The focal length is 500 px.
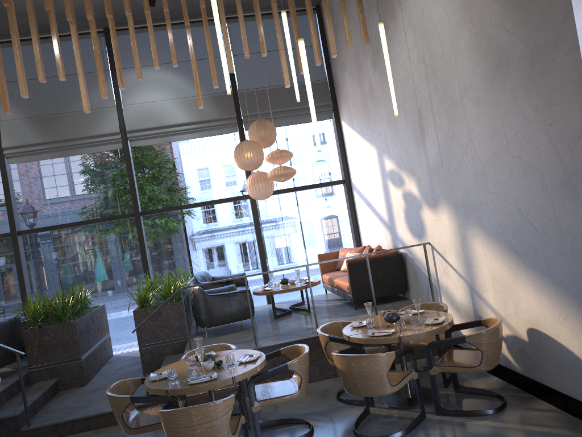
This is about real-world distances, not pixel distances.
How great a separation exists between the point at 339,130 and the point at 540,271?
5.78 metres

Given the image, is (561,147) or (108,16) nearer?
(561,147)

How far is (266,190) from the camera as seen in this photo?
26.8 ft

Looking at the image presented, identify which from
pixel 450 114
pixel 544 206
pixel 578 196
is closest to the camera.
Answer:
pixel 578 196

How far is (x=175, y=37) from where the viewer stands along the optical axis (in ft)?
30.0

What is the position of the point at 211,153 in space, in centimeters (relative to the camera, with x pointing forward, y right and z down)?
(2615, -414, -335)

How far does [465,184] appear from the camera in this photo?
205 inches

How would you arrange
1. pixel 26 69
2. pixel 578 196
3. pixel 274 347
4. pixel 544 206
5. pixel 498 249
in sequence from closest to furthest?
pixel 578 196 < pixel 544 206 < pixel 498 249 < pixel 274 347 < pixel 26 69

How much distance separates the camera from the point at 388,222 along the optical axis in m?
7.77

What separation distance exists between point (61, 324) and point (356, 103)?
5601 millimetres

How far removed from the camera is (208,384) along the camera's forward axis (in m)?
4.06

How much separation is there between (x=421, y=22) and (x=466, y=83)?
116 centimetres

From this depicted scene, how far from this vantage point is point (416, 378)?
4.49 metres

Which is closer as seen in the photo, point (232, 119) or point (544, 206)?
point (544, 206)

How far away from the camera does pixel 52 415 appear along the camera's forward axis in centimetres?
589

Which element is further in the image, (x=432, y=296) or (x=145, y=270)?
(x=145, y=270)

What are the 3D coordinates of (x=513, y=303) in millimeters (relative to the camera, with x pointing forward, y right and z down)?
(4704, 2077, 793)

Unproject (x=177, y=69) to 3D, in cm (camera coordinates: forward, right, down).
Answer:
(912, -206, -270)

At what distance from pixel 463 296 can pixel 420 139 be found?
6.31 ft

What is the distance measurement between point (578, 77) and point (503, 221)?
1.55 metres

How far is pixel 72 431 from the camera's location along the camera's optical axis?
5.63 meters

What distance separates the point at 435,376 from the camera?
14.8 ft

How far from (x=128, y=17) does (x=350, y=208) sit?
5.04m
